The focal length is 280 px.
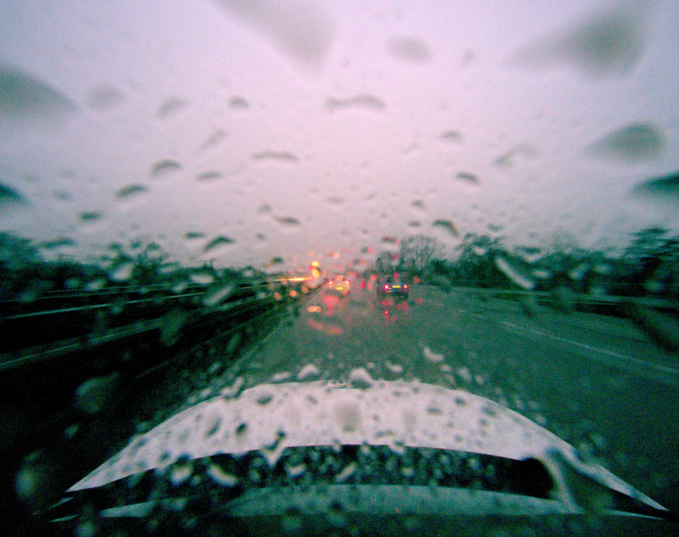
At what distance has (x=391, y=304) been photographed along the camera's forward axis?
16.6 metres

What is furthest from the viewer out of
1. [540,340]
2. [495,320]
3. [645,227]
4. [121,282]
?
[121,282]

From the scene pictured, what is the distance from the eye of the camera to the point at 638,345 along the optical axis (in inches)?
228

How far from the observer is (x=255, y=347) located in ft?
20.2

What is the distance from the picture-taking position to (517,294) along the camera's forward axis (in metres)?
17.5

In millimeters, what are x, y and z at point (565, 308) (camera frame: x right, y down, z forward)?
(9661, 1695, 12042)

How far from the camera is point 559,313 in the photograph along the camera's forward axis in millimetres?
10522

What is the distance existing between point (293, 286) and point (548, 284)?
2191 centimetres

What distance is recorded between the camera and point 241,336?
723 centimetres

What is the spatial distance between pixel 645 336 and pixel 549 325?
184cm

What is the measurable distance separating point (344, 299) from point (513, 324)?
44.9 ft

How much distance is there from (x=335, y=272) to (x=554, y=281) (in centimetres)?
1895

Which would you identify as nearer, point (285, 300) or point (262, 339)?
point (262, 339)

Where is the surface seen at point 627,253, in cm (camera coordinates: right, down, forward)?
(3540, -185, 3477)

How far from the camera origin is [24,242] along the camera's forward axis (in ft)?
126

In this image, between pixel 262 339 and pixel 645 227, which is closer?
pixel 262 339

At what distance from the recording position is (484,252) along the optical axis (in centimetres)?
3618

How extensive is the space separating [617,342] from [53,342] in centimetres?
1032

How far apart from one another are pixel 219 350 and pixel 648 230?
4858cm

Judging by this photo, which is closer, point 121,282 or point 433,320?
point 433,320

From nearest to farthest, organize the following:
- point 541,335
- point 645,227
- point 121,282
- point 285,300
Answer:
point 541,335, point 285,300, point 645,227, point 121,282

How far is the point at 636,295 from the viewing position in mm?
17716

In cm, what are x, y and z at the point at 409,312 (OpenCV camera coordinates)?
(412, 257, 1652)
